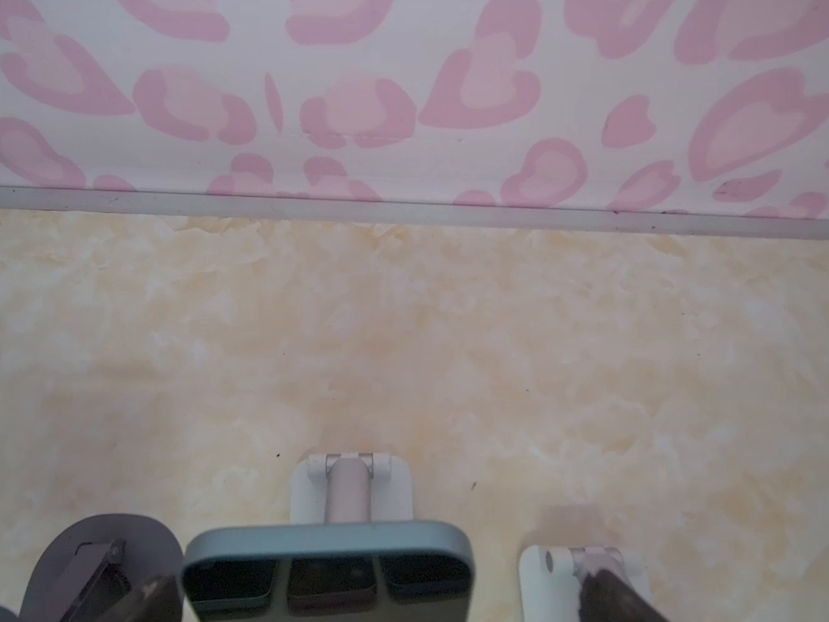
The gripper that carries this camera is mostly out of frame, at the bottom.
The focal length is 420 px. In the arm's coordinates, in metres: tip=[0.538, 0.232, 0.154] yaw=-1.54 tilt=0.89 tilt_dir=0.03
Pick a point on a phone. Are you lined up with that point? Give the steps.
Phone: pixel (332, 609)
Where the gripper would land if lowered vertically: (377, 596)
Gap right in the image ≈ -0.011 m
Gap up in the image ≈ -0.003 m
Image right, in the arm's axes = (cos(yaw), sin(yaw)) = (cos(-1.54), sin(-1.54)) = (0.031, -1.000)
Image up, in the arm's axes = (-sin(yaw), cos(yaw)) = (1.000, 0.031)
Move = gap right * image right + gap up * image up = -0.011 * (0.031, -1.000) + (-0.003) * (1.000, 0.031) = (-0.003, 0.011) m
Goal = tip + move = (0.538, 0.232) + (-0.003, 0.011) = (0.535, 0.243) m
Distance to move = sqrt((-0.003)^2 + 0.011^2) = 0.011 m
Lined up (within 0.02 m)? 0.011 < 0.02, so yes
